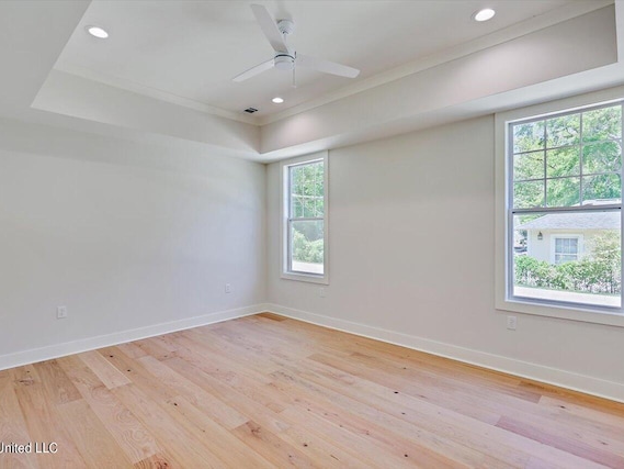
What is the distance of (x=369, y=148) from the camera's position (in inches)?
165

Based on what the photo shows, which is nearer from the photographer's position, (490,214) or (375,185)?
(490,214)

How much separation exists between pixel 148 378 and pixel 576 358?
11.7 ft

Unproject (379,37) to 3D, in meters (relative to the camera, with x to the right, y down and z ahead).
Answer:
(0.54, -1.56, 2.77)

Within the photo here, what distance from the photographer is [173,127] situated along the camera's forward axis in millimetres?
3938

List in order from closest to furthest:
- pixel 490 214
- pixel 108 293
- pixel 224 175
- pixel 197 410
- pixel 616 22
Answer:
pixel 616 22 → pixel 197 410 → pixel 490 214 → pixel 108 293 → pixel 224 175

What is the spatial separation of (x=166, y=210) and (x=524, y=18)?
4.08m

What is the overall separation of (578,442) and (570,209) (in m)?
1.72

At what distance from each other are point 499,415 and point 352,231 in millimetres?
2480

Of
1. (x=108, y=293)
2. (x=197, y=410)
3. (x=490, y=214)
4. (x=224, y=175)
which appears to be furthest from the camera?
(x=224, y=175)

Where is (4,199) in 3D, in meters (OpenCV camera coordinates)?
(-2.91, -0.33, 3.32)

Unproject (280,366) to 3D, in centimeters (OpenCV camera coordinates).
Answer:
(-30, 124, 328)

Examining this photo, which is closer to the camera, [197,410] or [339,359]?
[197,410]

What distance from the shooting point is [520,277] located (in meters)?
3.15

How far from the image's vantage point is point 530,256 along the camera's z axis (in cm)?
311

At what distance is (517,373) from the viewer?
3052 millimetres

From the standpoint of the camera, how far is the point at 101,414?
243 cm

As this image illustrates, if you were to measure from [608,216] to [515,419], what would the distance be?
1.71 metres

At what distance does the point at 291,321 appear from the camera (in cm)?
489

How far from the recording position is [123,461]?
1.95 metres

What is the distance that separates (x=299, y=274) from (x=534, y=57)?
364 cm

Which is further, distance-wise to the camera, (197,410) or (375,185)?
(375,185)

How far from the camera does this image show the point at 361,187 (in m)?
4.26
